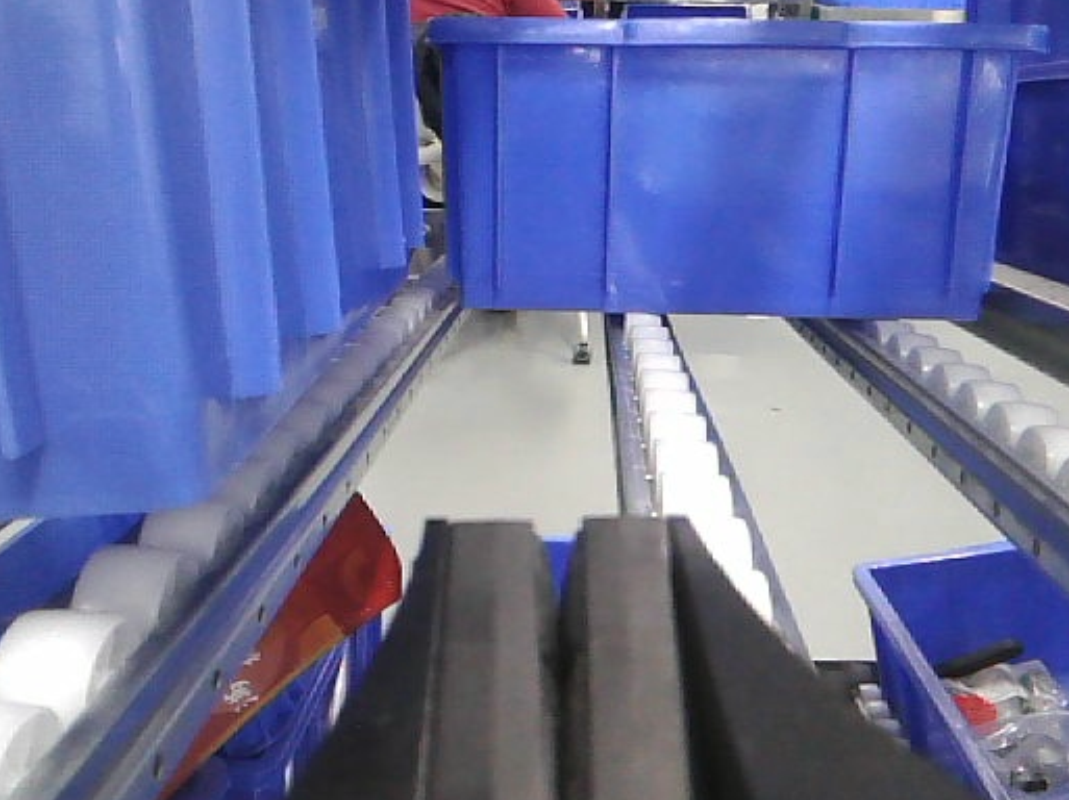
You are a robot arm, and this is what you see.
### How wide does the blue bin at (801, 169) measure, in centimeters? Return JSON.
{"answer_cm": 17}

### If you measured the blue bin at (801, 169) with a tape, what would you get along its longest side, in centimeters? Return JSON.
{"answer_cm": 32}

